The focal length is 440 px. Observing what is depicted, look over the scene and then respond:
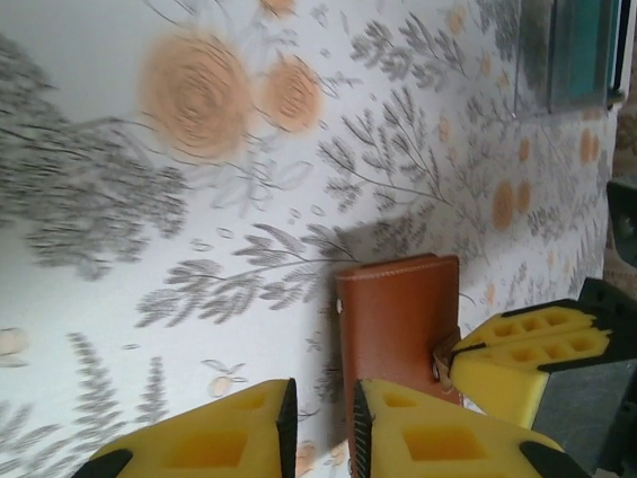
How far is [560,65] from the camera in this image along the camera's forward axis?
0.995ft

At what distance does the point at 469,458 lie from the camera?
6.5cm

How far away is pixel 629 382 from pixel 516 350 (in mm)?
41

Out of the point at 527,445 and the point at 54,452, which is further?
the point at 54,452

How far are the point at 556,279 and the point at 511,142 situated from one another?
0.19 m

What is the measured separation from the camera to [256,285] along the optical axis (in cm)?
17.2

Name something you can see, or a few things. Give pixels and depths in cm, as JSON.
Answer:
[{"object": "card holder", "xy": [395, 310], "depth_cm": 19.6}]

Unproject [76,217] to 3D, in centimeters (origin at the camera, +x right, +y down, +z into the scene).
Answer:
(-6.9, -0.6, 12.4)

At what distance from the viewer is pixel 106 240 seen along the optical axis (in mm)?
130

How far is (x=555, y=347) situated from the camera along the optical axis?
0.18 metres

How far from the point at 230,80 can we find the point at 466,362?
0.15 meters

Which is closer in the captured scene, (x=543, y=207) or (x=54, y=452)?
(x=54, y=452)

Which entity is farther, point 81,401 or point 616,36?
point 616,36

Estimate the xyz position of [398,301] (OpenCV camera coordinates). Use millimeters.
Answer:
(36, 28, 196)

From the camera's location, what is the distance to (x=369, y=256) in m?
0.22

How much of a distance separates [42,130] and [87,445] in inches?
3.69

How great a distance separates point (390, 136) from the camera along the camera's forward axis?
22.4 centimetres

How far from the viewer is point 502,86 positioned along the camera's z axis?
311 millimetres
